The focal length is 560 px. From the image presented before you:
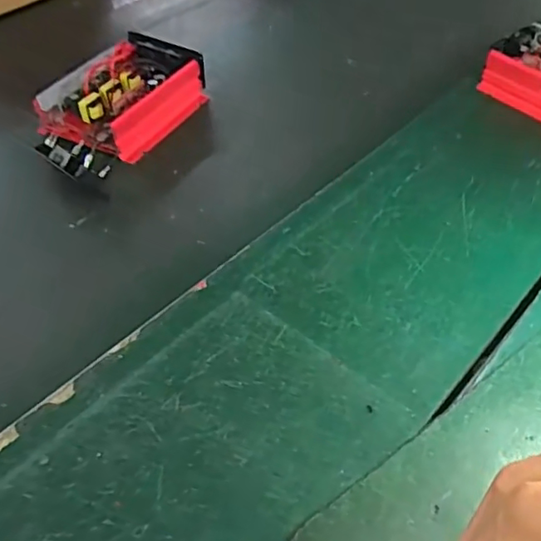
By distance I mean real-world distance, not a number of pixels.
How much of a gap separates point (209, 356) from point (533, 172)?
0.516 metres

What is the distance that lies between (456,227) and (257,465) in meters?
0.390

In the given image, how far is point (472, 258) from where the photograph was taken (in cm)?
64.9

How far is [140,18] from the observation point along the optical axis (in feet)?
3.606

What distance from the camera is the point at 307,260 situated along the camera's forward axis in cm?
65.6

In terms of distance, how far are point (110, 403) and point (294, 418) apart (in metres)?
0.172

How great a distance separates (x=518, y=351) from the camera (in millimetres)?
558

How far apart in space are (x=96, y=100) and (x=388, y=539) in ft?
2.211

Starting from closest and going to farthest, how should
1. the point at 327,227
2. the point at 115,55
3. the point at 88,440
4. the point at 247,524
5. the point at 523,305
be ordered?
the point at 247,524
the point at 88,440
the point at 523,305
the point at 327,227
the point at 115,55

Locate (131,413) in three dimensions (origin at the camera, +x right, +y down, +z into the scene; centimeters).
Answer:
(-12.7, 13.2, 52.1)

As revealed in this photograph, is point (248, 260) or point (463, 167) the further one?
point (463, 167)

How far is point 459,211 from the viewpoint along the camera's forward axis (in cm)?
71.3

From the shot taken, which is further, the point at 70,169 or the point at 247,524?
the point at 70,169

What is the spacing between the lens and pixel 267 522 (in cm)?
45.1

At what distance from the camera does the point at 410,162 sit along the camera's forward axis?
2.540ft

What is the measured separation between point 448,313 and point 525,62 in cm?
48.8

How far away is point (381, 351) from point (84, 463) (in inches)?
11.78

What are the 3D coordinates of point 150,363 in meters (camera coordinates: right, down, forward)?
(-0.117, 0.092, 0.558)

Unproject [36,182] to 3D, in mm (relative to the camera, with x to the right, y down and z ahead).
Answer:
(-427, -158, 1094)

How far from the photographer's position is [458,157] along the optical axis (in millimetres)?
786

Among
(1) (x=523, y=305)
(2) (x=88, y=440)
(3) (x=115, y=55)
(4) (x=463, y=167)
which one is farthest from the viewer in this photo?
(3) (x=115, y=55)

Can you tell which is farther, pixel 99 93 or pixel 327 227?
pixel 99 93

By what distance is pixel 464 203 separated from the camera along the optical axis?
0.724 meters
